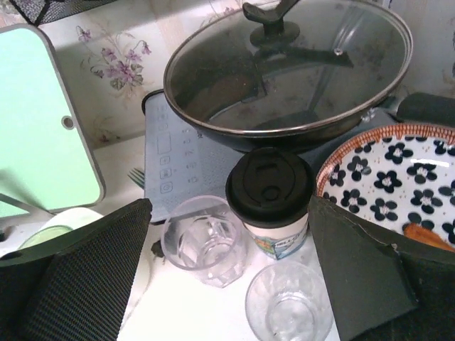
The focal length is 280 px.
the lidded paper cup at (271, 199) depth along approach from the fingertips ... 5.8 cm
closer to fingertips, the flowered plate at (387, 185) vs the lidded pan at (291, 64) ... the flowered plate
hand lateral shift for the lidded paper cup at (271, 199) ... right by 4.3 cm
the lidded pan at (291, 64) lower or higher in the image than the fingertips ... higher
